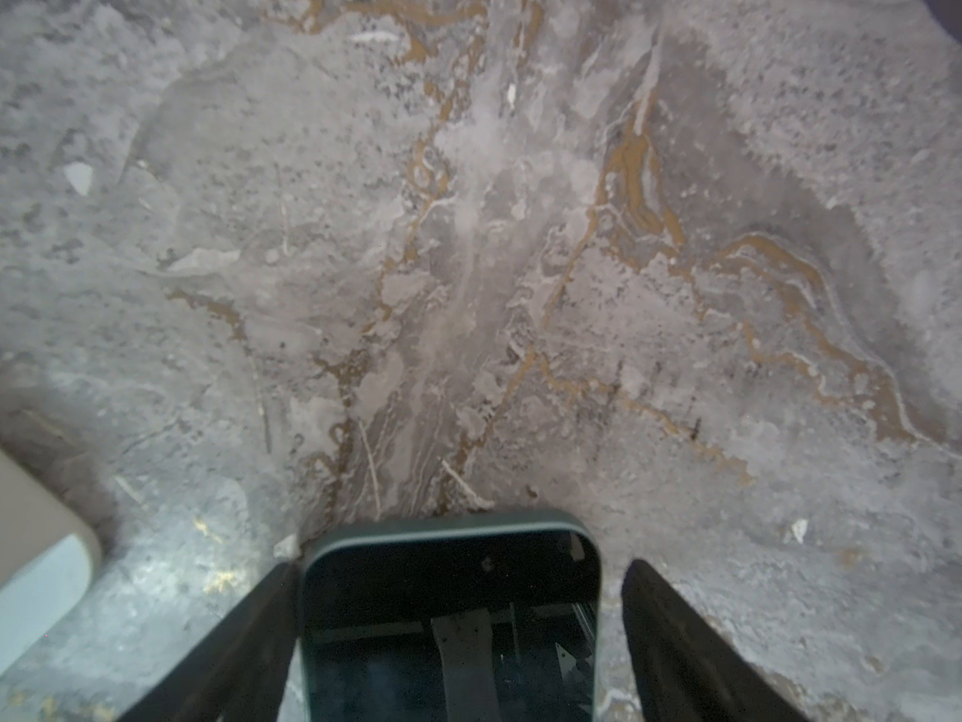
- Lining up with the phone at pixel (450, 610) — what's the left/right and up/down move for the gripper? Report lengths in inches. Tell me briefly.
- The offset is 0.0 inches to the left and 0.2 inches down.
